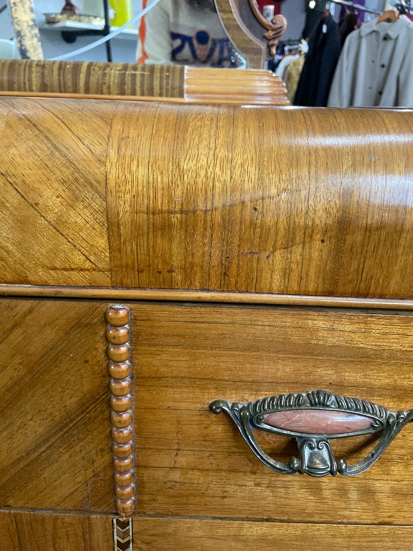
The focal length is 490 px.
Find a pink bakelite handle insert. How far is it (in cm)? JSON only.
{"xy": [317, 421], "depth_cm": 27.1}
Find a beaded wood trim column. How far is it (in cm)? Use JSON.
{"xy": [121, 407], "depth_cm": 27.3}
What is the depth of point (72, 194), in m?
0.25
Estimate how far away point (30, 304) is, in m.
0.26
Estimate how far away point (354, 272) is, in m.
0.25
